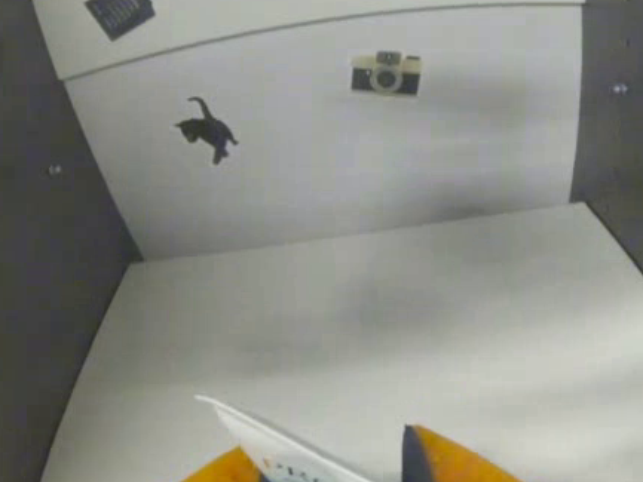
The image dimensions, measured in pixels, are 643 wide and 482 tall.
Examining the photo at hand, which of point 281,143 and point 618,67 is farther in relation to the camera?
point 281,143

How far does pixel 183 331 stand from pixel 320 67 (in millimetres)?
201

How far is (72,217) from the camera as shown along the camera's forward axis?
0.283 meters

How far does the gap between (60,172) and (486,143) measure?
0.279 m

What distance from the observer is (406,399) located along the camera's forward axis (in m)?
0.216

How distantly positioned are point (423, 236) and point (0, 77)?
0.941 feet

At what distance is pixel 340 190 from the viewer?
33.4 cm

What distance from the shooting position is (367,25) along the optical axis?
0.265 m

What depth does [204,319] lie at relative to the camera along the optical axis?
0.939ft

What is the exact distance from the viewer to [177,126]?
0.997ft

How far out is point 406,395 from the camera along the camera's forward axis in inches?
8.58

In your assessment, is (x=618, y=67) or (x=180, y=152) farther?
(x=180, y=152)

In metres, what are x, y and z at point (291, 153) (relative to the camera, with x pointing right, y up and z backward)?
(-0.020, 0.066, -0.317)

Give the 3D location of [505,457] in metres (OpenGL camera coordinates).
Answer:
(0.078, -0.107, -0.179)

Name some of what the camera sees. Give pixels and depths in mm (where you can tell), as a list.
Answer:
- white back panel [321,138]: 310 mm
- thin white card [321,476]

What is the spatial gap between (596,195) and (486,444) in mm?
210

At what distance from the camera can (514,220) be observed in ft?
1.031
